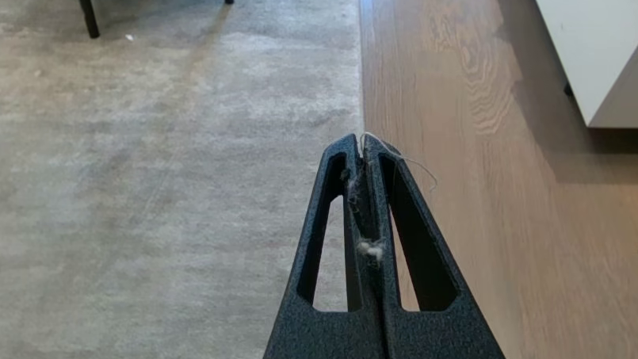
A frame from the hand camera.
1. what's the real distance pixel (405, 38) to pixel (507, 326)
No need to be exact.
3 feet
2. Which has more distance from the camera: pixel (511, 182) or pixel (507, 326)?
pixel (511, 182)
3. Give me the range from the camera to pixel (510, 35). No need to be exact.
5 feet
4. How far back from the lens is pixel (301, 162)? No need to be exact.
4 feet
5. depth of pixel (564, 94)
No need to be exact.
4 feet
